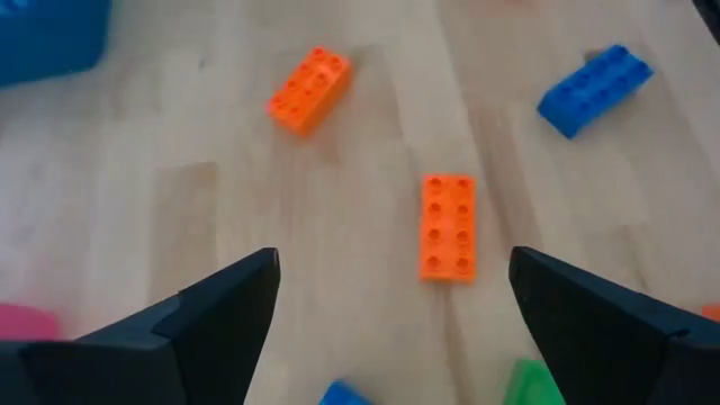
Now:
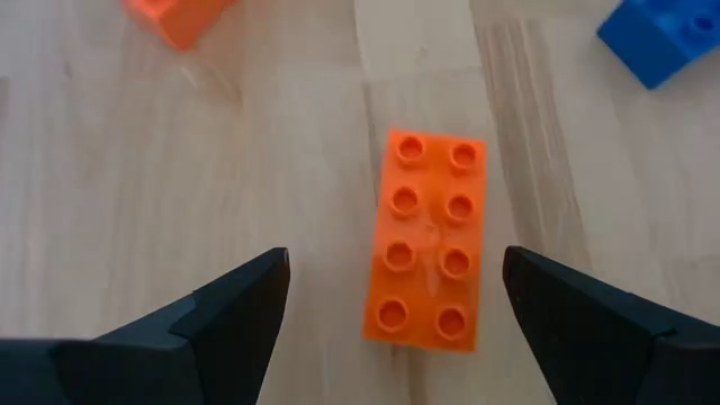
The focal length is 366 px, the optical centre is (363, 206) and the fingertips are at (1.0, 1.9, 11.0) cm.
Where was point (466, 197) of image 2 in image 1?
[465, 205]
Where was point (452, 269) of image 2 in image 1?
[461, 239]
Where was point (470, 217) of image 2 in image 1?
[468, 215]
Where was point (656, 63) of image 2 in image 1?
[570, 124]
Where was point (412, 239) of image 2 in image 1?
[440, 227]
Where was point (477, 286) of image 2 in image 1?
[475, 248]
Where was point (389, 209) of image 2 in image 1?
[427, 214]
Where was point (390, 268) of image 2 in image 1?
[430, 241]
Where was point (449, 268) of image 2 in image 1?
[459, 238]
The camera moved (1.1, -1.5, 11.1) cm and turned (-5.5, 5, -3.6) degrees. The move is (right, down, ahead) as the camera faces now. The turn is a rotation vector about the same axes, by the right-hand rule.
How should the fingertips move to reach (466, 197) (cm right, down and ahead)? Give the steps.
Same point in image 1: (465, 205)
Lens distortion: small
Without the rotation = (465, 205) rotated by (5.5, -5, 3.6) degrees = (433, 175)
Shift in x = 433 − 466 = -33 px
Pixels from centre = 433 − 363 = 70 px
Depth = (focal length × move right − pixels from centre × move ahead) ÷ shift = (366 × 1.1 − 70 × 11.1) ÷ (-33) = (402.6 − 777) ÷ (-33) = -374.4 ÷ (-33) = 11.3 cm
Right of the camera = (x − centre x) × depth ÷ focal length = (466 − 363) × 11.3 ÷ 366 = 3.2 cm
Down from the camera = (y − centre y) × depth ÷ focal length = (197 − 206) × 11.3 ÷ 366 = -0.3 cm
From the fingertips = (right, down, depth) − fingertips = (3.2, -0.3, 11.3) − (1.0, 1.9, 11.0) = (2.2, -2.2, 0.3) cm
If I closed now, would that point be between the fingertips? no
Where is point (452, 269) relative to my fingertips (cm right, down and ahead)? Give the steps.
Same point in image 1: (461, 239)
Lens distortion: small
Without the rotation = (461, 239) rotated by (5.5, -5, 3.6) degrees = (426, 208)
Shift in y = 208 − 269 = -61 px
Pixels from centre = 208 − 206 = 2 px
Depth = (focal length × move down − pixels from centre × move ahead) ÷ shift = (366 × (-1.5) − 2 × 11.1) ÷ (-61) = (-549 − 22.2) ÷ (-61) = -571.2 ÷ (-61) = 9.4 cm
Right of the camera = (x − centre x) × depth ÷ focal length = (452 − 363) × 9.4 ÷ 366 = 2.3 cm
Down from the camera = (y − centre y) × depth ÷ focal length = (269 − 206) × 9.4 ÷ 366 = 1.6 cm
From the fingertips = (right, down, depth) − fingertips = (2.3, 1.6, 9.4) − (1.0, 1.9, 11.0) = (1.3, -0.3, -1.6) cm
If I closed now, would that point be between the fingertips? yes
